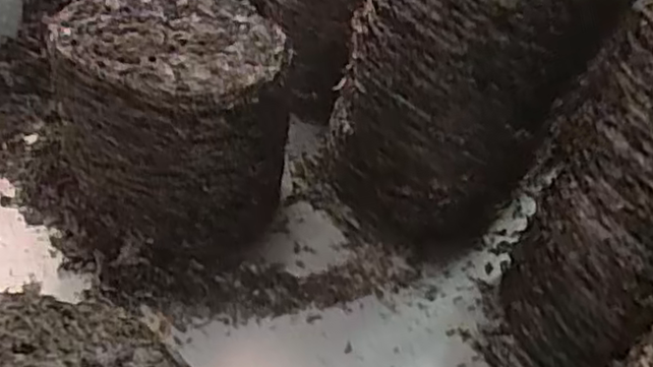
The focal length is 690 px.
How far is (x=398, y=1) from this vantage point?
0.58 meters

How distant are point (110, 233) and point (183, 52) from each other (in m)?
0.18

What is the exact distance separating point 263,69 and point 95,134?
146 millimetres

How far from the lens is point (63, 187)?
0.63 m

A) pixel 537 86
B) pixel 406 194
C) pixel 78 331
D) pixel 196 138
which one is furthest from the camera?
pixel 406 194

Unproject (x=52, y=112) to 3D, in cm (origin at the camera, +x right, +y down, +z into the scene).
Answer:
(-30.3, -7.8, 72.8)

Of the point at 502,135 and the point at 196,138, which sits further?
the point at 502,135

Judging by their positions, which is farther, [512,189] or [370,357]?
[512,189]

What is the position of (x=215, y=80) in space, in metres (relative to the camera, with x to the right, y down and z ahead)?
(-0.085, -0.078, 0.518)

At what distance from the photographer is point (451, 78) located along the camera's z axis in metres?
0.59

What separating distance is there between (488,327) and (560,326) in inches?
2.76

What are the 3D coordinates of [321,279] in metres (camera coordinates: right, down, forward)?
(-0.006, 0.084, 0.629)

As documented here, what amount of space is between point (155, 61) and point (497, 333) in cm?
37.2

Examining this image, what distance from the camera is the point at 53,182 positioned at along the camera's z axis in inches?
25.08

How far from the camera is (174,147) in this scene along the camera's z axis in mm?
522

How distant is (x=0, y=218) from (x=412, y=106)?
0.39 meters

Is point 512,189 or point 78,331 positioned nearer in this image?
point 78,331

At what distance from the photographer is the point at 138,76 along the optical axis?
1.620ft

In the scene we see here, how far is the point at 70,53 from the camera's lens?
50.5 cm

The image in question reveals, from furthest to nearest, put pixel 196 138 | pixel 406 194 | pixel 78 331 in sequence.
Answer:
pixel 406 194
pixel 196 138
pixel 78 331

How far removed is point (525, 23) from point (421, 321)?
263 millimetres

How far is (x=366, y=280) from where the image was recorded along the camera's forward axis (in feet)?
2.13

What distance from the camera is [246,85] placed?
0.52 meters
